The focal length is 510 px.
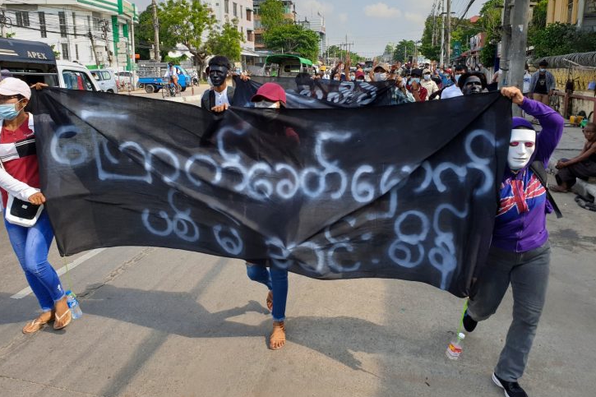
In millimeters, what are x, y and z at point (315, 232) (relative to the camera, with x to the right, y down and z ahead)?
(116, 225, 3384)

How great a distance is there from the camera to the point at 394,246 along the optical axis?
130 inches

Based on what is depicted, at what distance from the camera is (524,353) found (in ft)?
9.50

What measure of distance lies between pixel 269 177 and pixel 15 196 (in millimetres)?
1753

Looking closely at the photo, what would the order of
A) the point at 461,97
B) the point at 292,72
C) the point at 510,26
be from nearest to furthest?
the point at 461,97, the point at 510,26, the point at 292,72

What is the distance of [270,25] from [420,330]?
79.8 m

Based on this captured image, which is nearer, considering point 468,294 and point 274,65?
point 468,294

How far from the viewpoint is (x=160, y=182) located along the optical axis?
362 centimetres

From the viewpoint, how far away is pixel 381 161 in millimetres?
3237

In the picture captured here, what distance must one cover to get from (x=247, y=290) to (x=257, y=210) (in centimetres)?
128

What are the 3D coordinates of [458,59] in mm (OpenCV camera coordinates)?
(17720, -15359, 55782)

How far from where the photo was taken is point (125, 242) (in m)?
3.78

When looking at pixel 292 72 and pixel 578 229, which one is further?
pixel 292 72

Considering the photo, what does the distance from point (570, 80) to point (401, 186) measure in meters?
15.9

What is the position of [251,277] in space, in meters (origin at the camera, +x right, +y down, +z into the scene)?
(-0.35, 0.61, 3.90)

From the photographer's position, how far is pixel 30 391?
3058mm

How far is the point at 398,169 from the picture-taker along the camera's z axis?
320 cm

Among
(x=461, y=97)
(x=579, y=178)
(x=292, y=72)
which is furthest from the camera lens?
(x=292, y=72)

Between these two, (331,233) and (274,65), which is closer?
(331,233)

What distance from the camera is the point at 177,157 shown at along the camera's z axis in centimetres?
356

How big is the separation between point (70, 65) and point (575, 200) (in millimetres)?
9904

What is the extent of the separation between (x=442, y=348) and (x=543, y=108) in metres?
1.72

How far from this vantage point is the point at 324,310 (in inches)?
162
